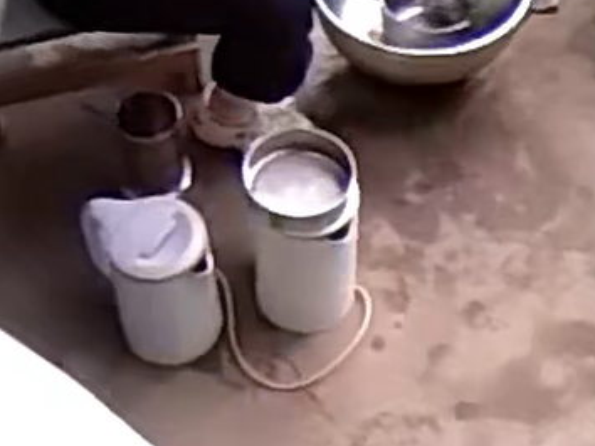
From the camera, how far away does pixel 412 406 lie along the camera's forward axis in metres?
1.722

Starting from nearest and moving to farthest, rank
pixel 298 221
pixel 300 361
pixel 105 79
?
1. pixel 298 221
2. pixel 300 361
3. pixel 105 79

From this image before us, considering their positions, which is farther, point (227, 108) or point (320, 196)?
point (227, 108)

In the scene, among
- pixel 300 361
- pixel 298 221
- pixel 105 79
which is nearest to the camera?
pixel 298 221

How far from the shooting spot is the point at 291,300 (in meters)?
1.823

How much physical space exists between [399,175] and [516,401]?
1.440 ft

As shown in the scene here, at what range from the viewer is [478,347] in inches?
69.84

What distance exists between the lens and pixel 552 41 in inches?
84.97

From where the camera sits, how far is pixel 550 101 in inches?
80.48

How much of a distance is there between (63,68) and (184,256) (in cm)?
60.9

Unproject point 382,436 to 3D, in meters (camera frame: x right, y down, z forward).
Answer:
(0.121, 0.304, 1.705)

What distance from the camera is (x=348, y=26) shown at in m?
1.987

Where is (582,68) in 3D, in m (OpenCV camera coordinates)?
(0.500, -0.271, 2.102)

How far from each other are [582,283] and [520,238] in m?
0.126

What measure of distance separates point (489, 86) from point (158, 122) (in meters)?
0.598

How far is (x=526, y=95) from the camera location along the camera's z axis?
6.778 feet

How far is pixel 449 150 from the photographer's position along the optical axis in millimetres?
1999

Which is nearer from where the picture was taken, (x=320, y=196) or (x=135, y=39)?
(x=320, y=196)

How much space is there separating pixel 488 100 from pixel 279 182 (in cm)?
55.7

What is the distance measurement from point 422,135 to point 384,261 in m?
0.246

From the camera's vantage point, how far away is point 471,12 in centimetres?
200.0

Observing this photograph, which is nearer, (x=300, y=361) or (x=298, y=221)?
(x=298, y=221)

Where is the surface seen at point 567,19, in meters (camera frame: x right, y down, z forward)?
(0.494, -0.373, 2.195)
